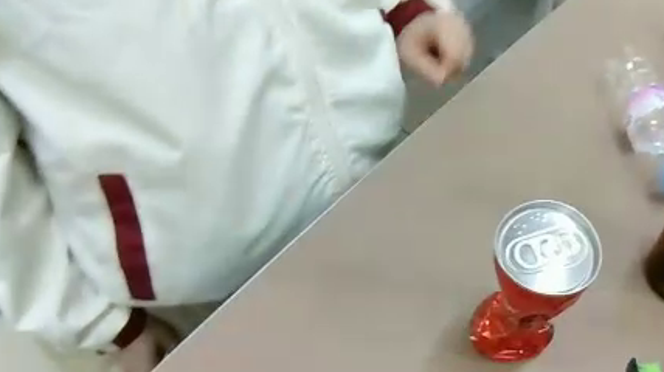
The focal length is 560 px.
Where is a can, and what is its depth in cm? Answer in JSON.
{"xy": [548, 251], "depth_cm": 25.6}
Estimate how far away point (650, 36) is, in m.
0.593
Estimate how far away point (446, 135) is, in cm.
47.8
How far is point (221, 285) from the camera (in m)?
0.439
